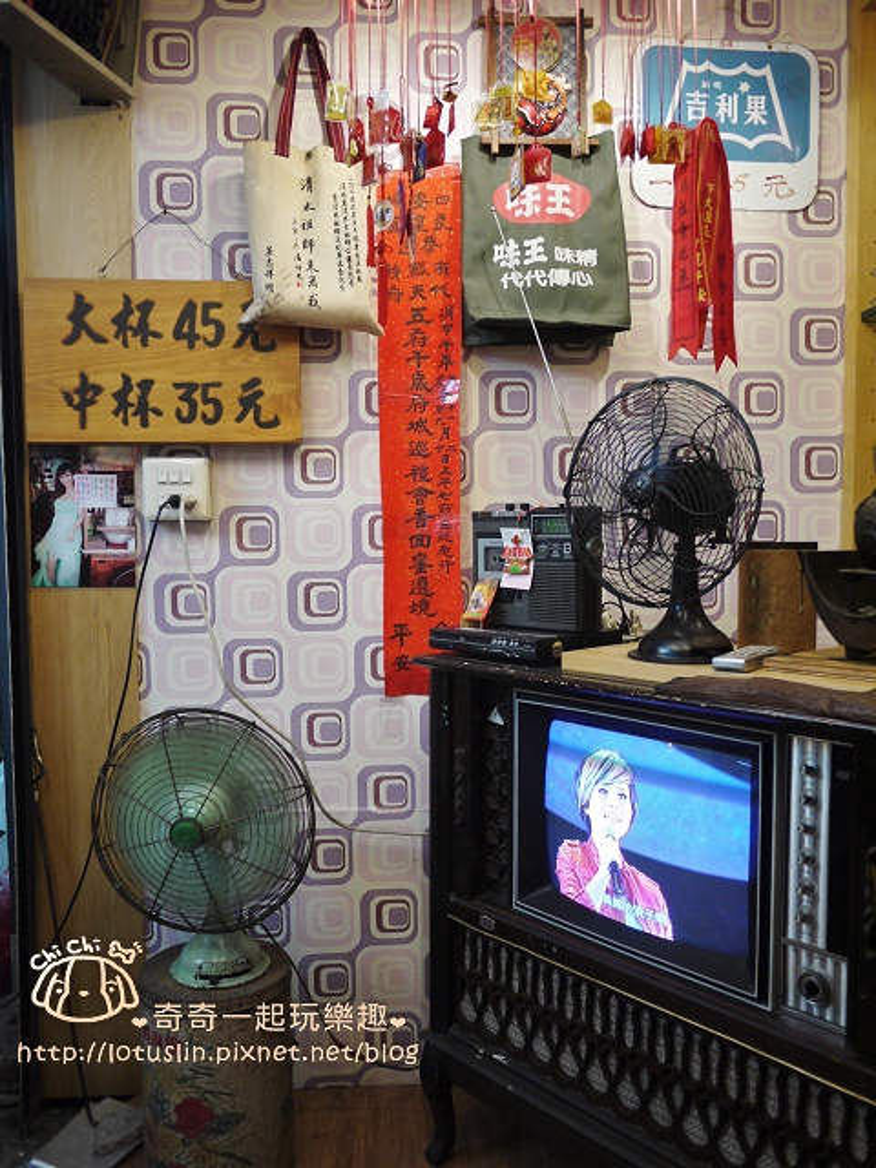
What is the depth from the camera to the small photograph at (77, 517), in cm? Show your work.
Edge pixels: (80, 447), (80, 587)
Physical size across the line of sight ~ 27.3 cm
Size in pixels = 587 - 447 = 140 px
Focal length ~ 950 px
Distance from the camera = focal length * physical size / size in pixels = 950 * 27.3 / 140 = 185.2 cm
